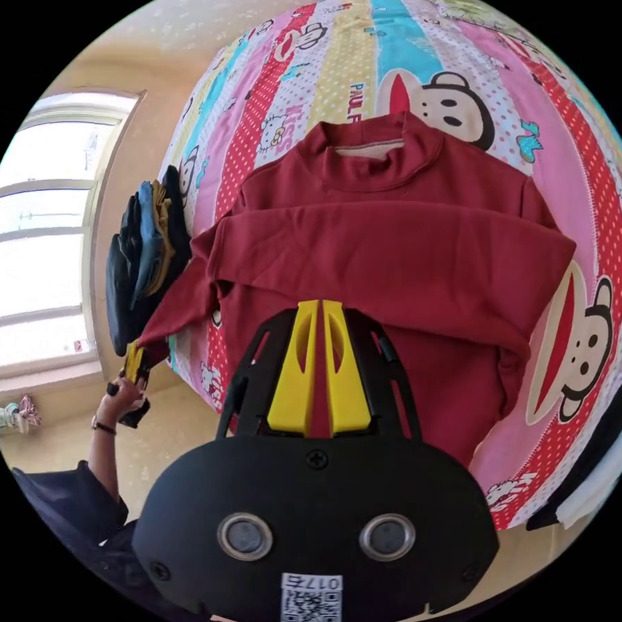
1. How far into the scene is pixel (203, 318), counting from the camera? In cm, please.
37.9 cm
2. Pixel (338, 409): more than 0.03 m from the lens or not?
yes
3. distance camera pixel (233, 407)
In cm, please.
6.6 cm
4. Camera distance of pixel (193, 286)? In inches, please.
14.9 in
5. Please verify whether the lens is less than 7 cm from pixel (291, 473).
yes
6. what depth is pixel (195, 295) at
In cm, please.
37.4 cm
